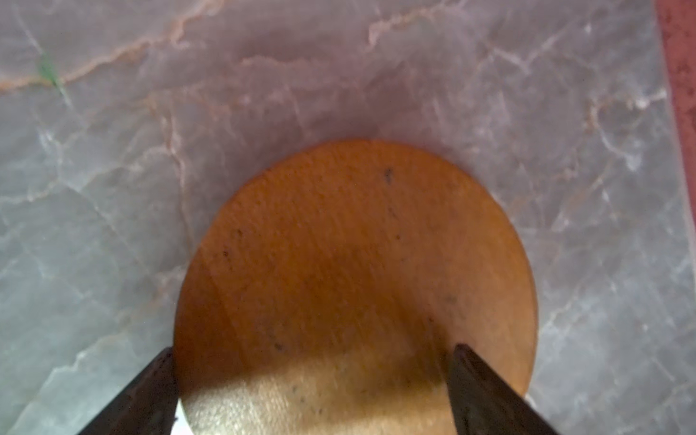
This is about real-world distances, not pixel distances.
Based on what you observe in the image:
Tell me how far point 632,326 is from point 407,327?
0.307 ft

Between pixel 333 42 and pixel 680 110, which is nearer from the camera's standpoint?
pixel 333 42

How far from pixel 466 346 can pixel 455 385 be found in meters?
0.010

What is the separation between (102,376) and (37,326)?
0.023 metres

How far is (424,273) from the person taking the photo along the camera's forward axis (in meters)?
0.096

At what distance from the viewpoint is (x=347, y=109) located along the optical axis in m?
0.098

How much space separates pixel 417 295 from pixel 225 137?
0.071 metres

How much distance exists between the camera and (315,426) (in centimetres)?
9.5

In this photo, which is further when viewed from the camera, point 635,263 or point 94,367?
point 635,263

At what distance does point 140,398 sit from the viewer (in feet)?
0.247

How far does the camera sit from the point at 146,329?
9.4 cm

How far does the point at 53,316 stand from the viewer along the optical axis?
0.088 metres

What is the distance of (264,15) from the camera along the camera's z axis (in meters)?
0.088

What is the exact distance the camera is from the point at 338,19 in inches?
3.68

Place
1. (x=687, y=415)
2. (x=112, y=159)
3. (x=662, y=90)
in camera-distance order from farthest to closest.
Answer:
(x=687, y=415) > (x=662, y=90) > (x=112, y=159)

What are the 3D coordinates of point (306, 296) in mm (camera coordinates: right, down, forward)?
(-12, 20, 90)

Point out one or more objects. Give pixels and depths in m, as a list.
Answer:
- wooden disc [352, 254]: 0.091 m

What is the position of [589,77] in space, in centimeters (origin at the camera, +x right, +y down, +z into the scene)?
(8.1, -4.5, 11.6)
